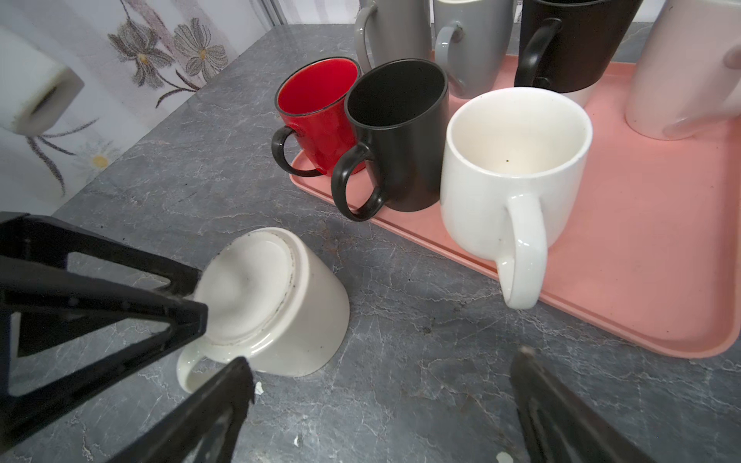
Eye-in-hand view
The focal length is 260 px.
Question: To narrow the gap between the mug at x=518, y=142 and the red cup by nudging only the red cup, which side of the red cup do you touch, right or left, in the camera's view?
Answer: left

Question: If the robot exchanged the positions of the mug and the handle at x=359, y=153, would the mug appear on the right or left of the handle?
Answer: left

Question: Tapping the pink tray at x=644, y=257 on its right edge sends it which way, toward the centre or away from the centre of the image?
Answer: toward the centre

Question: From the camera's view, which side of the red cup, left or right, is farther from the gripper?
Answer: left

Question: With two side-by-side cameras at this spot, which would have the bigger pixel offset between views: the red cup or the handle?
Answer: the handle

